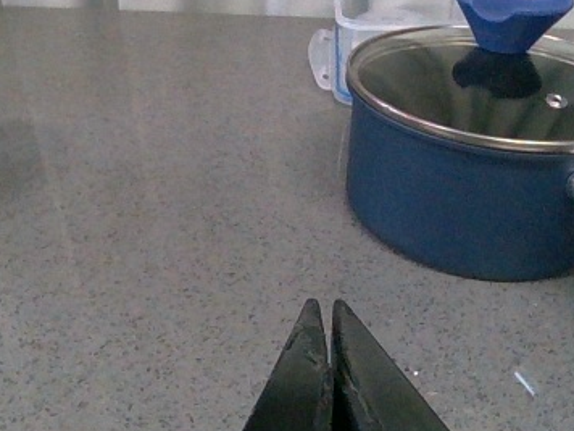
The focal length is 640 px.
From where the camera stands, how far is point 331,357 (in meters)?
0.088

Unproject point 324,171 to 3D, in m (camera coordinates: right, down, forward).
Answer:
(0.026, -0.030, 0.444)

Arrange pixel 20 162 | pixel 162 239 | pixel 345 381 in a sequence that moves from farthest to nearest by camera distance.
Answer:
pixel 20 162
pixel 162 239
pixel 345 381

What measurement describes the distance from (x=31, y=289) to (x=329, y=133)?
0.252 metres

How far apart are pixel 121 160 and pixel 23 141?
8.4 centimetres

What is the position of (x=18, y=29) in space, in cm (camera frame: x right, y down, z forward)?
(-29.6, -20.4, 68.1)

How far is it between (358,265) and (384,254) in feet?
0.062

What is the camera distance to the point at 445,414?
0.281 metres

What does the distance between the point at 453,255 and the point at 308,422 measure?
11.26 inches

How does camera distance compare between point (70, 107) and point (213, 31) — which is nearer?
point (70, 107)

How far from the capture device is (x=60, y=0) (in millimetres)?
747

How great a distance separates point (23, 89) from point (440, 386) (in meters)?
0.435

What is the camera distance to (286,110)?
0.525m

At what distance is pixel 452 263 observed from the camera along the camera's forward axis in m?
0.351

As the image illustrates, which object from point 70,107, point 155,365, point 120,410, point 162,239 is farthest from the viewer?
point 70,107

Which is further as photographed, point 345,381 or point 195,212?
point 195,212

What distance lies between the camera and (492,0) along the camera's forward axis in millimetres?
346

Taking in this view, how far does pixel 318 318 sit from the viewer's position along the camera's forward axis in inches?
3.73

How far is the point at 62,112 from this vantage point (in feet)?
1.681

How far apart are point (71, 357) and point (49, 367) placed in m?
0.011

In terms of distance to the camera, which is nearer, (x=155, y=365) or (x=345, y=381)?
(x=345, y=381)

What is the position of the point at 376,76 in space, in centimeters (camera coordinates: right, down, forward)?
(5.0, -7.9, 36.1)

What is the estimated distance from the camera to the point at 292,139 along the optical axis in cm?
48.2
